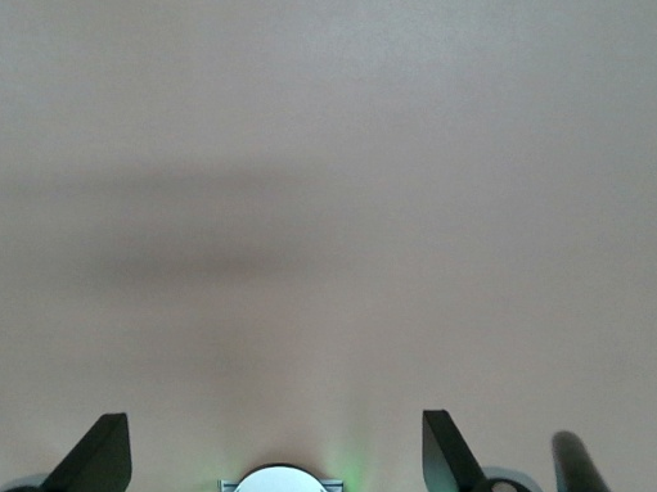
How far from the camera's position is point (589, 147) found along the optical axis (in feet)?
2.017

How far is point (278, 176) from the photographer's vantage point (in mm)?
615

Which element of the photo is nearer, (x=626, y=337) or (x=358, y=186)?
(x=358, y=186)

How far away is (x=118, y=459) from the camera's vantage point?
140 millimetres

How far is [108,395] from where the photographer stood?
70.2 centimetres

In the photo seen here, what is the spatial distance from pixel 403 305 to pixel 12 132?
540 millimetres

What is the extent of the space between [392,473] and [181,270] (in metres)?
0.437

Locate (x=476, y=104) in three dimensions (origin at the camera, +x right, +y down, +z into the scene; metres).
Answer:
(0.176, -0.169, 0.596)

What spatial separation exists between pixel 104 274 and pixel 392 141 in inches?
16.17

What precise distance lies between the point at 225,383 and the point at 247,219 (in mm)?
243

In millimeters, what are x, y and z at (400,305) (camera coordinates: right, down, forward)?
(96, 79, 671)

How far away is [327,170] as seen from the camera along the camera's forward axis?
614mm

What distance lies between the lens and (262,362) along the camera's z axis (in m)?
0.692

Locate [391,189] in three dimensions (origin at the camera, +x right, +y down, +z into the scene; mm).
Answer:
(78, -71, 624)

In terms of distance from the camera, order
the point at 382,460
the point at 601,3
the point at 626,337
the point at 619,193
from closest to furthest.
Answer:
the point at 601,3 → the point at 619,193 → the point at 626,337 → the point at 382,460

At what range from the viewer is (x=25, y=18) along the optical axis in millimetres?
551

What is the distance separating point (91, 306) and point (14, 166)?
20.4cm

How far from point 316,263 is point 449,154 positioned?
21.5 centimetres

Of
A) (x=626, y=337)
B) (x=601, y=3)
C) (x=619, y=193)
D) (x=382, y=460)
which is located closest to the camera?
(x=601, y=3)

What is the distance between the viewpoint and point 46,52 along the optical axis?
1.846 feet

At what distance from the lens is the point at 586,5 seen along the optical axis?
1.860 ft

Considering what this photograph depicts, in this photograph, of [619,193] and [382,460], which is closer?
[619,193]

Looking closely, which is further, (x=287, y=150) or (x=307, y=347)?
(x=307, y=347)
